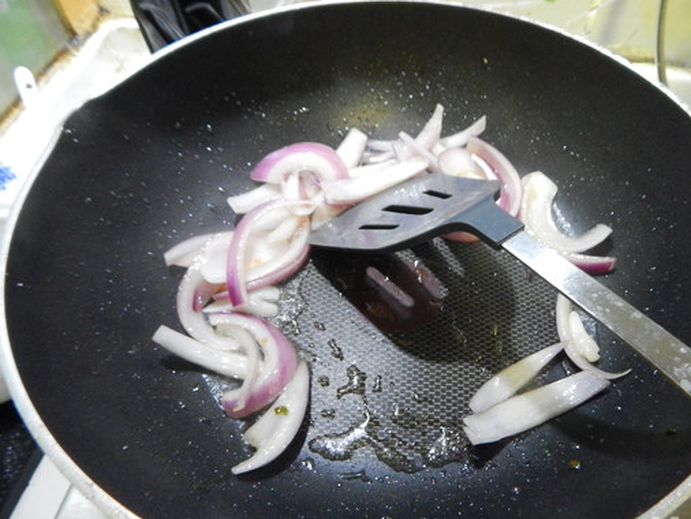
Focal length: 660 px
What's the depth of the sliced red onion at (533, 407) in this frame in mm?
264
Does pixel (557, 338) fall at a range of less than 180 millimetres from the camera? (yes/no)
No
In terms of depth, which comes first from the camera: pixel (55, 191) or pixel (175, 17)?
pixel (55, 191)
